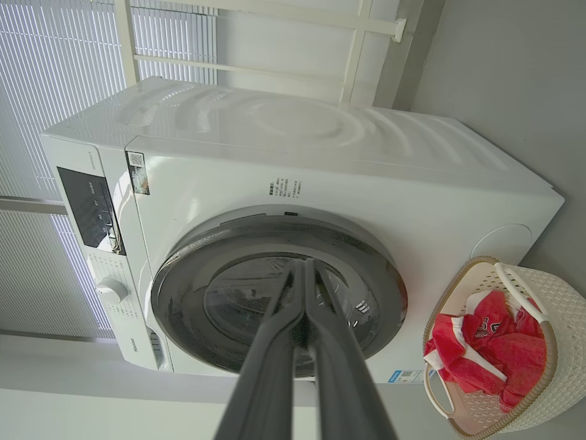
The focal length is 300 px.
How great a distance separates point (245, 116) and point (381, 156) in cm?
27.7

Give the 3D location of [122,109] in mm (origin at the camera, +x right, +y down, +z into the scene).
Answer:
(-314, -203, 548)

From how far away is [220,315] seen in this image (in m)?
0.628

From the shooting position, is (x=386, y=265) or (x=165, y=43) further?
(x=165, y=43)

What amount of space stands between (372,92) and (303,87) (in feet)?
0.966

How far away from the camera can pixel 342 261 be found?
488 mm

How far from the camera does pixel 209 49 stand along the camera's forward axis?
3.995ft

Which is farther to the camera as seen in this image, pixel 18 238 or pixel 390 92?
pixel 18 238

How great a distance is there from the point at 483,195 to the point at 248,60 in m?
1.084

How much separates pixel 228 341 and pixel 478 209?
555 millimetres

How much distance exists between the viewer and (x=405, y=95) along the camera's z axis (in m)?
1.112

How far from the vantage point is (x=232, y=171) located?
0.441 m

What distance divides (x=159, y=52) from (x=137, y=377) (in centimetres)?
192.2

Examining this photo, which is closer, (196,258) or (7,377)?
(196,258)

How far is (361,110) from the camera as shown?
72.7cm

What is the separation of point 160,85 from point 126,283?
17.40 inches

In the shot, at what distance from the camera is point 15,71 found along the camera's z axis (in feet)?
4.084

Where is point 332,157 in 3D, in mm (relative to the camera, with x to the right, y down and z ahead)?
(63, -98, 473)

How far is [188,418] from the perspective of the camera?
174.3 cm

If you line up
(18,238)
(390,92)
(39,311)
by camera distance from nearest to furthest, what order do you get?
(390,92) → (18,238) → (39,311)

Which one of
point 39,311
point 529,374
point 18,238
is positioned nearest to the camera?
point 529,374

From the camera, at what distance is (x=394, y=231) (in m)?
0.504

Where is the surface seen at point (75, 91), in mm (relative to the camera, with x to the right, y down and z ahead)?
(-959, -564, 1297)
